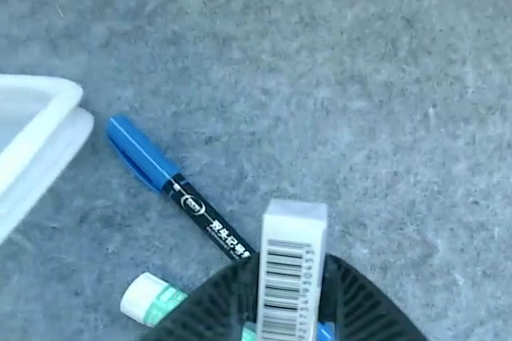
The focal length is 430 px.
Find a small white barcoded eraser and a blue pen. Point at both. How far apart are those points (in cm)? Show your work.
Small white barcoded eraser: pixel (286, 291), depth ≈ 11.7 cm
Blue pen: pixel (175, 197), depth ≈ 19.0 cm
Difference in the image plane ≈ 5.9 cm
Depth difference = 19.0 − 11.7 = 7.3 cm
Straight-line distance = √(difference in the image plane² + depth difference²) = √(5.9² + 7.3²) = 9.4 cm
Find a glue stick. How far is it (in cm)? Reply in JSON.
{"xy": [152, 298], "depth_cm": 18.5}
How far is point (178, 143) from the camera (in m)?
0.20
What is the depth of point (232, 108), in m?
0.20
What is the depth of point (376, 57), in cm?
18.9
